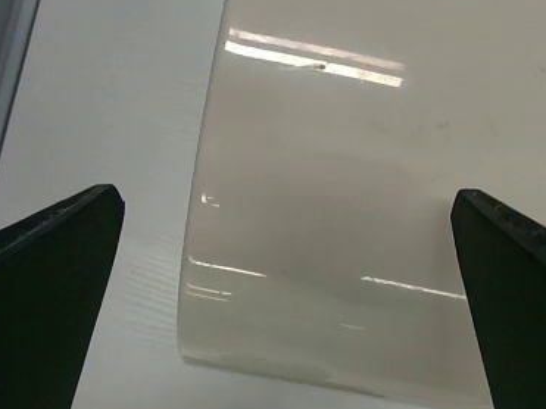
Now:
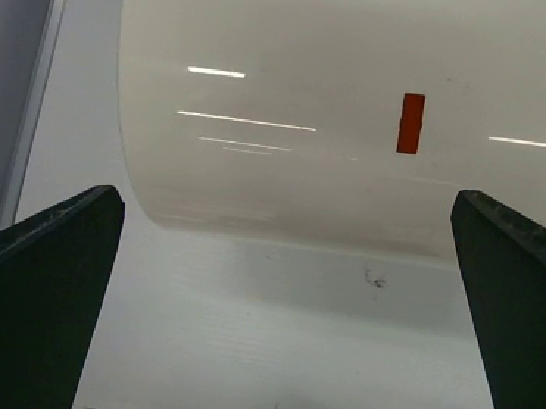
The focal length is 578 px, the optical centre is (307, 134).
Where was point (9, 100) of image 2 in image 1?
out of view
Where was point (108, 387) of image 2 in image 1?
out of view
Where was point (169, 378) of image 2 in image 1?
[142, 407]
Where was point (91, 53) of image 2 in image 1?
[70, 63]
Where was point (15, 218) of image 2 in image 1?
out of view
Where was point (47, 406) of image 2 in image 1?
on the gripper
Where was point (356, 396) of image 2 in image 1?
out of view
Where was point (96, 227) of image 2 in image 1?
on the gripper
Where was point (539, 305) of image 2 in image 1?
on the gripper
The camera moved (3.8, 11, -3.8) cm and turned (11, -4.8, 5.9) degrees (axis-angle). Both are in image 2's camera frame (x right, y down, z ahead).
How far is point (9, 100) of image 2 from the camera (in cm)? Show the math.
Match in image 1: out of view, so can't triangulate
Depth: about 46.3 cm
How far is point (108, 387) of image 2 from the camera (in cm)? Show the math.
Match in image 1: out of view, so can't triangulate
Depth: about 42.6 cm
